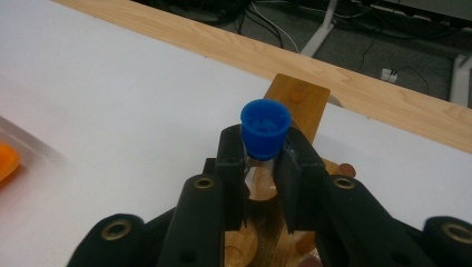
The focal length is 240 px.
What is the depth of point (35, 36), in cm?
32.7
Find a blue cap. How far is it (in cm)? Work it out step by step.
Pixel: (266, 119)
Opposite edges: (252, 157), (271, 100)
Apparent size = √((271 - 252)² + (157 - 100)²) = 60 px
Actual size ≈ 1.9 cm
Depth = focal length · actual size / apparent size = 240 · 1.9 / 60 = 7.6 cm
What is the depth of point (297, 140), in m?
0.082
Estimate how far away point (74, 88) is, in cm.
26.7
